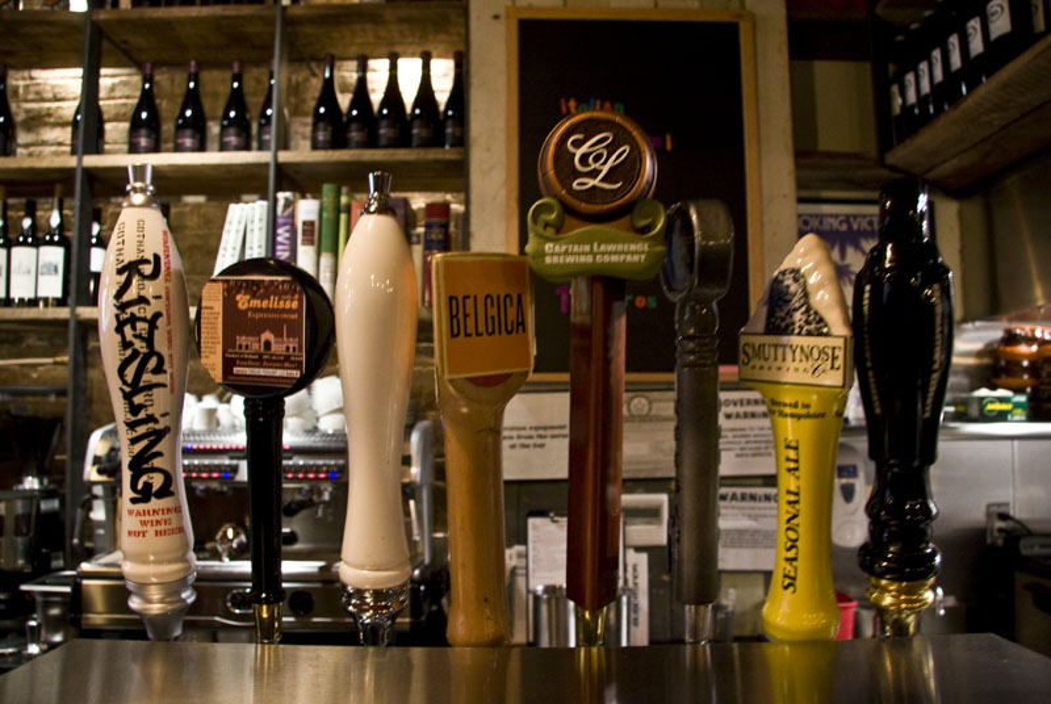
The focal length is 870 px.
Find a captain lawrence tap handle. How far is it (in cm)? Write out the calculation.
Pixel: (597, 269)
Edge pixels: (593, 644), (597, 112)
Apparent span = √((597 − 593)² + (644 − 112)²) = 532 px
Physical span ≈ 32.2 cm
Distance = focal length × physical span / apparent span = 870 × 32.2 / 532 = 52.7 cm
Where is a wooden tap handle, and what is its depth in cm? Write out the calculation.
Pixel: (478, 422)
Edge pixels: (474, 642), (482, 256)
Apparent span = √((482 − 474)² + (642 − 256)²) = 386 px
Physical span ≈ 23.3 cm
Distance = focal length × physical span / apparent span = 870 × 23.3 / 386 = 52.5 cm
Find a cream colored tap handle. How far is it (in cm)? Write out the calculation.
Pixel: (150, 407)
Edge pixels: (138, 175), (162, 636)
Apparent span = √((162 − 138)² + (636 − 175)²) = 462 px
Physical span ≈ 29.2 cm
Distance = focal length × physical span / apparent span = 870 × 29.2 / 462 = 55.0 cm
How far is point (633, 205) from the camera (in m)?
0.53
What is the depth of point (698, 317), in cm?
54.4
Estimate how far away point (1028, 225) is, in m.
1.95
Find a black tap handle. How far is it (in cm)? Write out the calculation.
Pixel: (696, 385)
Edge pixels: (696, 602), (700, 200)
Apparent span = √((700 − 696)² + (602 − 200)²) = 402 px
Physical span ≈ 24.8 cm
Distance = focal length × physical span / apparent span = 870 × 24.8 / 402 = 53.7 cm
